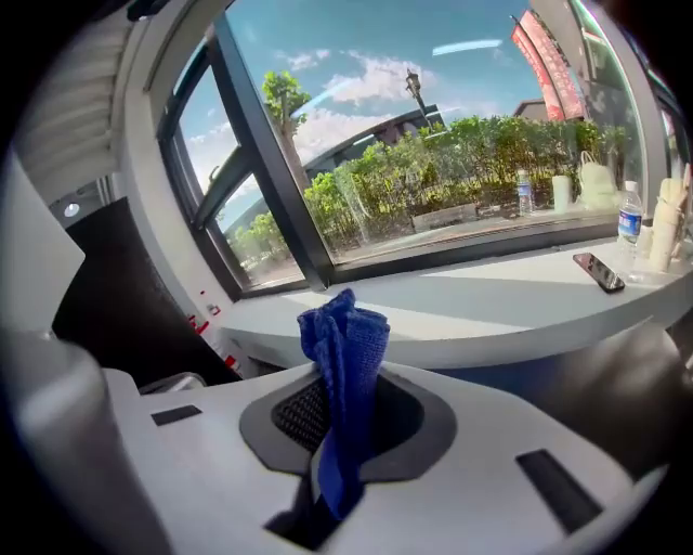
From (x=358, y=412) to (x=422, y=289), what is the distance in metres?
0.407

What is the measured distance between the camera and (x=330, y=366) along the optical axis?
0.078 m

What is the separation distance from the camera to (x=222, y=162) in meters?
0.567

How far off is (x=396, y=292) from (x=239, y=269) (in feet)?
3.676

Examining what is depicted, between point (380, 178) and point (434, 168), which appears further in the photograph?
point (380, 178)

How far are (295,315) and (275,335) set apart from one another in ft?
0.321

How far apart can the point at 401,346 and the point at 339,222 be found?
509 millimetres

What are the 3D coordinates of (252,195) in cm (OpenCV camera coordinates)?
(-48.1, -40.6, 67.0)

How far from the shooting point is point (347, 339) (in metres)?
0.080

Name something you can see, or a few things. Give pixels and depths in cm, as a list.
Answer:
- blue cloth [343, 331]: 8.2 cm

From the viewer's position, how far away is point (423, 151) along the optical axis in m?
0.414

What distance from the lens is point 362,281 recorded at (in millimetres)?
613

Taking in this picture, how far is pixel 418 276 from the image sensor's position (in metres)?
0.496

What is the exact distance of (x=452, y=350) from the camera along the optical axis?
0.908ft

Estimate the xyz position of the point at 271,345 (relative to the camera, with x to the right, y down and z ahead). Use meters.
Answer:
(-0.322, 0.260, 0.587)

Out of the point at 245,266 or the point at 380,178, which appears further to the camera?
the point at 245,266

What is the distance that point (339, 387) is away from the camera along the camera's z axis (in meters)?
0.076

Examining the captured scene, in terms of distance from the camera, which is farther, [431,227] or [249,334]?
[249,334]
